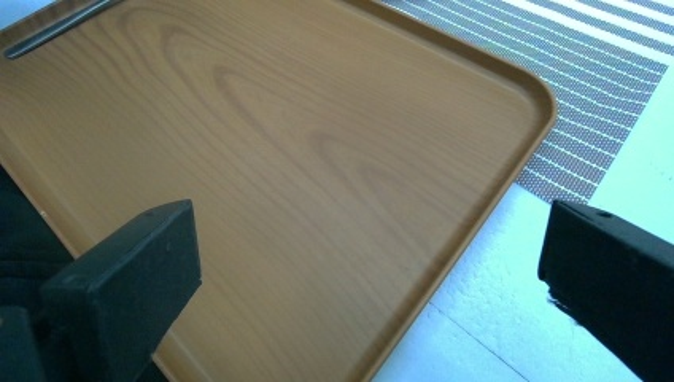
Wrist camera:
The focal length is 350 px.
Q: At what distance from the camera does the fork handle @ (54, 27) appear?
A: 11.4 inches
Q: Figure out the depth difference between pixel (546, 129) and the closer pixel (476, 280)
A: 1.1 inches
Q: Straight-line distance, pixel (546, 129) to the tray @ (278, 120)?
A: 6.5 inches
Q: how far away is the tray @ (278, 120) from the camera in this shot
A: 9.1 inches
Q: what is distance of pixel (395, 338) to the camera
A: 6.0 inches
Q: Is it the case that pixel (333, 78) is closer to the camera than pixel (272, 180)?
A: no
